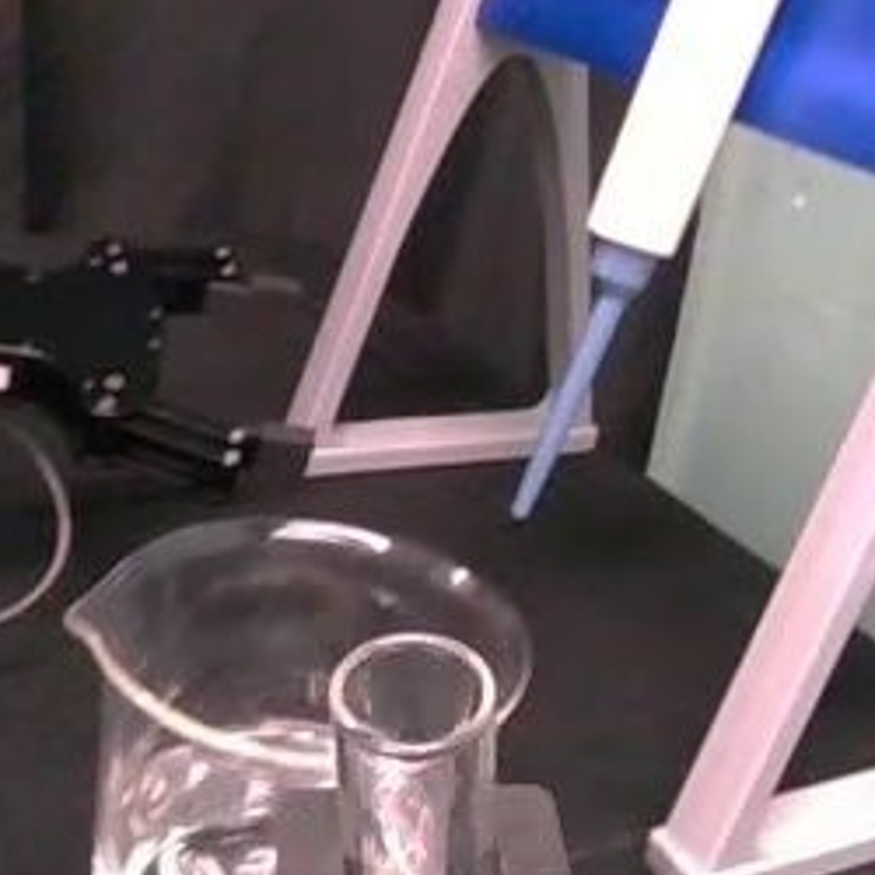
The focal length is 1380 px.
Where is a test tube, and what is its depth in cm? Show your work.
Location: (411, 694)
Endpoints: (348, 873), (495, 873)
Span in pixels = 495 − 348 = 147 px
Real span ≈ 1.5 cm
Depth = focal length × real span / span in pixels = 1380 × 1.5 / 147 = 14.1 cm
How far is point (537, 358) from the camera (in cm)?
103.7
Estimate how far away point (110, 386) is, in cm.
43.7
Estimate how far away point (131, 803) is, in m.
0.280
